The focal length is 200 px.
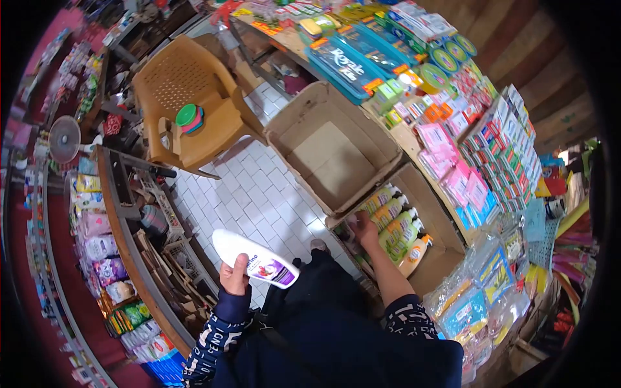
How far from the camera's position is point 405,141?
1.692ft

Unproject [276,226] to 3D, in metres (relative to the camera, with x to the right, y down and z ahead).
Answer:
(-0.175, 0.223, 1.335)

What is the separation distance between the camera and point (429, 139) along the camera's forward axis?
439mm

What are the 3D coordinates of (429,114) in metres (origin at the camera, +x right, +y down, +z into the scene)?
(0.355, -0.221, 0.439)

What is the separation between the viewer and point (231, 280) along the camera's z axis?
0.964ft

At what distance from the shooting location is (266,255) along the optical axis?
32.3 cm

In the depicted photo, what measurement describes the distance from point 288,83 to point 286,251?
1106 millimetres

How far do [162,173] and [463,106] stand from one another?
191.3 centimetres

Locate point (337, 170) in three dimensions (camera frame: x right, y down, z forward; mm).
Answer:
(156, -100, 862)

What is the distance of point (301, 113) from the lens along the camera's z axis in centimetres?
67.2

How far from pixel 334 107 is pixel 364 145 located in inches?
7.87

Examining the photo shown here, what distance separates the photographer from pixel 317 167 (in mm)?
878

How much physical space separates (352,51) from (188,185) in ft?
4.934

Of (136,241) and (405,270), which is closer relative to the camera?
(405,270)

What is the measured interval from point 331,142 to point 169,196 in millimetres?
1376

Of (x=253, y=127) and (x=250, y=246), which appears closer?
(x=250, y=246)

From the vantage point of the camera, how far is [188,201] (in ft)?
4.716

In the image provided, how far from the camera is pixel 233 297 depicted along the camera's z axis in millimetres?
286

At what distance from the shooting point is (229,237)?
0.302 meters

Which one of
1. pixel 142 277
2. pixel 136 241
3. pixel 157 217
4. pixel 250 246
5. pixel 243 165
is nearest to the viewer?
pixel 250 246

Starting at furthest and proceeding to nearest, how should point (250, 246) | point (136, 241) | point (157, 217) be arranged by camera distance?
1. point (157, 217)
2. point (136, 241)
3. point (250, 246)

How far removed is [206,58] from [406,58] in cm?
102.1

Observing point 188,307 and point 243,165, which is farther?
point 243,165
